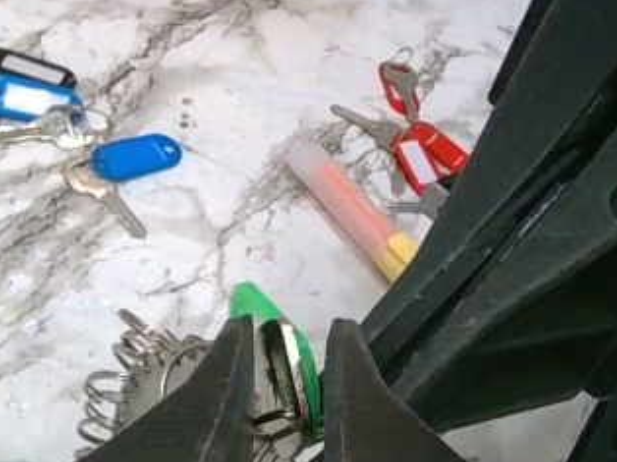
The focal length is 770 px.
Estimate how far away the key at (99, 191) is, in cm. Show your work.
True size ≈ 4.9 cm
Opposite edges: (68, 166), (146, 228)
Size in the image = √((146 - 68)² + (228 - 166)²) = 100 px
Depth = focal length × true size / size in the image = 770 × 4.9 / 100 = 37.7 cm
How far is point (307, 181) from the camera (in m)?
0.416
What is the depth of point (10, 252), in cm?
33.2
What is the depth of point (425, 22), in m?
0.570
